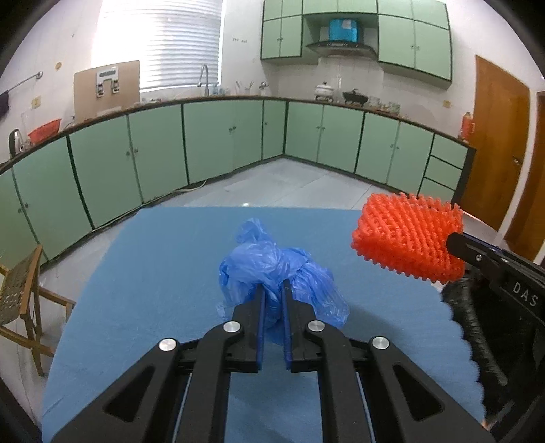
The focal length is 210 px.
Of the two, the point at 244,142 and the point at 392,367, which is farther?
the point at 244,142

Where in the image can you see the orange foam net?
(405, 238)

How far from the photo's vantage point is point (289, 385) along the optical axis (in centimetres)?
15.7

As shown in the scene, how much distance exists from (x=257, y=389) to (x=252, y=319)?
13.0 centimetres

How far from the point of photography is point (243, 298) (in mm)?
115

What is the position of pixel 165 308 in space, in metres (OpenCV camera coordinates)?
(-0.132, 0.094, 0.218)

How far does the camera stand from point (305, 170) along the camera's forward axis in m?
2.130

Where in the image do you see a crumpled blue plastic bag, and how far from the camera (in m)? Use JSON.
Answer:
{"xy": [272, 262], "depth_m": 0.117}

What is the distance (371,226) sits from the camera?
164 mm

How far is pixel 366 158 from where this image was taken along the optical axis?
186.0 centimetres

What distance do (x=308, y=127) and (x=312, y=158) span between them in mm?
373

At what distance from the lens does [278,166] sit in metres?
2.206

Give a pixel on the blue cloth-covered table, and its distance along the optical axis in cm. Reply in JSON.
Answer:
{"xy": [164, 272], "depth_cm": 26.7}

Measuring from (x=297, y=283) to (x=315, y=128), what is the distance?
7.523ft

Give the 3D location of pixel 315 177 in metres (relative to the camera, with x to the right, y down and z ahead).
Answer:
(0.426, -0.547, 2.001)

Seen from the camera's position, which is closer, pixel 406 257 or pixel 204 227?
pixel 406 257

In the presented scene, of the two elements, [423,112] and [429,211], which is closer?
[429,211]

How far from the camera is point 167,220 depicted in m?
0.376

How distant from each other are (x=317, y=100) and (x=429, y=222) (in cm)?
228.7

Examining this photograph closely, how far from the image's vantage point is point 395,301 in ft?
0.784
